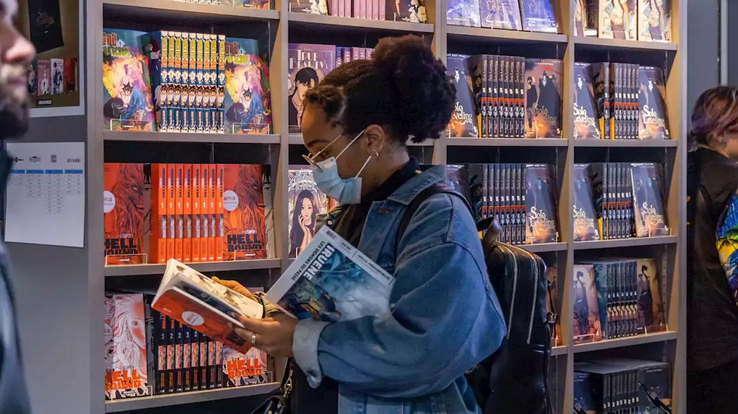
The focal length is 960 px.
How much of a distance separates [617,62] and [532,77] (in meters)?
0.63

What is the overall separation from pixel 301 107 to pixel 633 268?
5.38 feet

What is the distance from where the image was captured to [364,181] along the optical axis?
2.17 m

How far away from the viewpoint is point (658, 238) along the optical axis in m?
3.88

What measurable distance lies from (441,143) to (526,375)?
45.8 inches

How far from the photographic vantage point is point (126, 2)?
8.72 feet

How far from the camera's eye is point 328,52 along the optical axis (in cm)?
314

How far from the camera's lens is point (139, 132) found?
2694 mm

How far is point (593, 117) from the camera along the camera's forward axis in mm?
3778

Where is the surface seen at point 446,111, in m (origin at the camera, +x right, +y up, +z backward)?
(0.17, 0.22, -2.17)

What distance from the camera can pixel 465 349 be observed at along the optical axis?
77.4 inches

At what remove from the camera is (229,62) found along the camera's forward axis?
2926 mm

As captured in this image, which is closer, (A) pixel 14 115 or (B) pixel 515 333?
(A) pixel 14 115

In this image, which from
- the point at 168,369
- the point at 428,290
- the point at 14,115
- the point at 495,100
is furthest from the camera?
the point at 495,100

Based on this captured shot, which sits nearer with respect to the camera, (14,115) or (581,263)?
(14,115)

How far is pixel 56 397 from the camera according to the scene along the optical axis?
2.70 metres

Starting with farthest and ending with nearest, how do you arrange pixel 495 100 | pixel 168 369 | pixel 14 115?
pixel 495 100 > pixel 168 369 > pixel 14 115

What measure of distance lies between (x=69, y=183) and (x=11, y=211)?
166 millimetres

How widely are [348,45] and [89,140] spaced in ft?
4.00

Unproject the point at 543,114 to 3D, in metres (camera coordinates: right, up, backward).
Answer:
(0.66, 0.35, -3.64)

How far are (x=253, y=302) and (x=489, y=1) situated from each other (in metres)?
1.70

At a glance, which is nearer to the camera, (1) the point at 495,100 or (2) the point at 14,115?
(2) the point at 14,115

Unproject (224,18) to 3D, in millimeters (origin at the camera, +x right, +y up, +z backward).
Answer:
(-446, 581, -2953)
